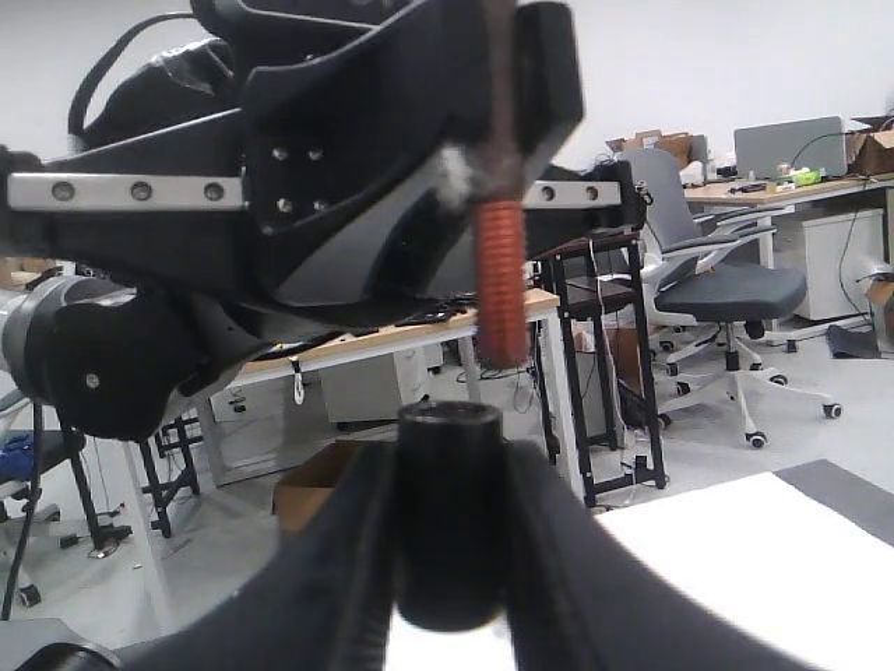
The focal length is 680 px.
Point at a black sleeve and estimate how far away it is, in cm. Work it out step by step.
Location: (447, 531)
Opposite edges: (450, 401), (450, 631)
Size in the image = 631 - 401 = 230 px
True size: about 3.4 cm
Distance from the camera = focal length * true size / size in the image = 680 * 3.4 / 230 = 10.1 cm
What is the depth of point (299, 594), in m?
0.072
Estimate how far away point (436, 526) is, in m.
0.105
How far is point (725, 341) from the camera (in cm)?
268.0
